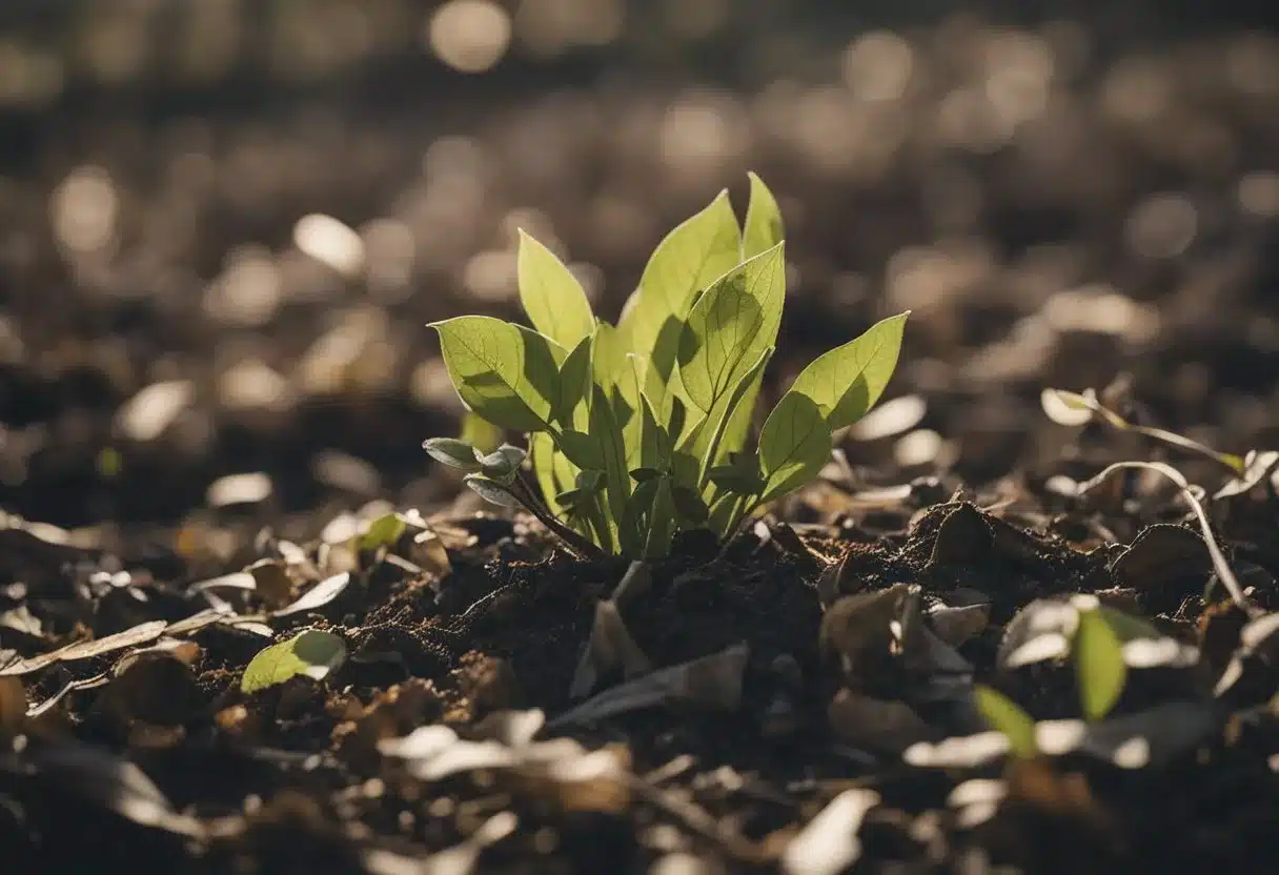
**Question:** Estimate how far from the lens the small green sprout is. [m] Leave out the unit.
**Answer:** 0.484

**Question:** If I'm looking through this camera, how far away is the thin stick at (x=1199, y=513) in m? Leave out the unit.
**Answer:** 0.478

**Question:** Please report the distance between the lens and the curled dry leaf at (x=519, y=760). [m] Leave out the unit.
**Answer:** 0.420

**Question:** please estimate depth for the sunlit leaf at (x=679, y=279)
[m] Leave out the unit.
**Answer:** 0.488

